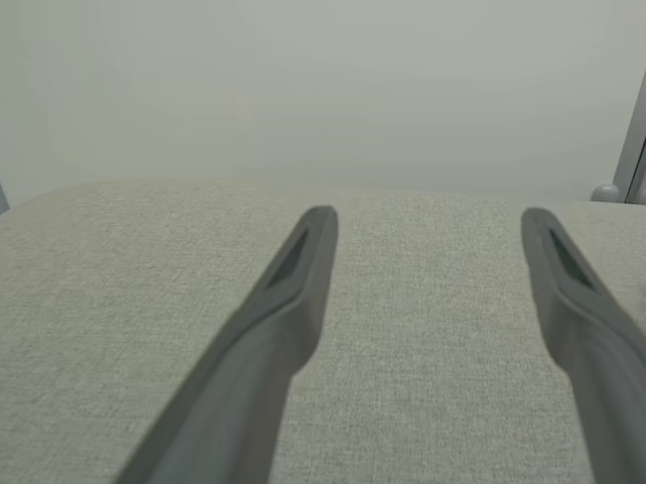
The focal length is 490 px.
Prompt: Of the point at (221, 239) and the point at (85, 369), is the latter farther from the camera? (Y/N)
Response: N

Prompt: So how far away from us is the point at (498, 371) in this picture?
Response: 23.8 cm

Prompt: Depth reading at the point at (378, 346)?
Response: 26.2 cm

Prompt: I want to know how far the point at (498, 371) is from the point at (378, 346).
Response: 6.3 cm

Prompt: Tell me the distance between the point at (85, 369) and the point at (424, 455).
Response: 16.9 cm

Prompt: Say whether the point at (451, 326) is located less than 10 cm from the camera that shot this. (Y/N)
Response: N

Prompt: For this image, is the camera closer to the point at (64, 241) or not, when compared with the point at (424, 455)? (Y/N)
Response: N

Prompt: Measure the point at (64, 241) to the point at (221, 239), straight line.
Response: 10.6 cm

